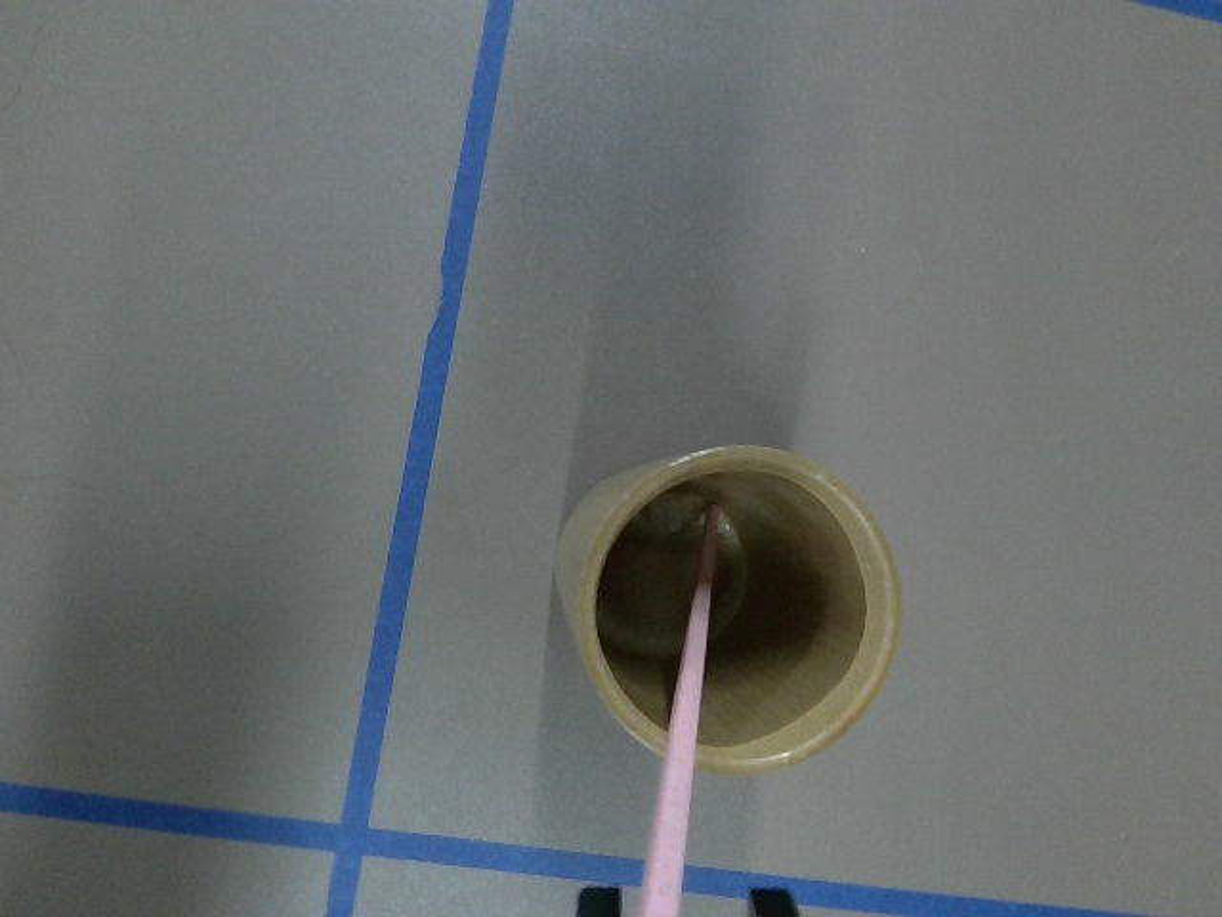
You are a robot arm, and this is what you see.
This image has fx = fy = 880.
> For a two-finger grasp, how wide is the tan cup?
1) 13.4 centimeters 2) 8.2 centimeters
2) 8.2 centimeters
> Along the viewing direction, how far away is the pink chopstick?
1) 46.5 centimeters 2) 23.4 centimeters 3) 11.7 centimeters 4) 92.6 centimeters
2) 23.4 centimeters
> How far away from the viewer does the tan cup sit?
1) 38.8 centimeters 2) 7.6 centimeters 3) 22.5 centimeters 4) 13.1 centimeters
3) 22.5 centimeters
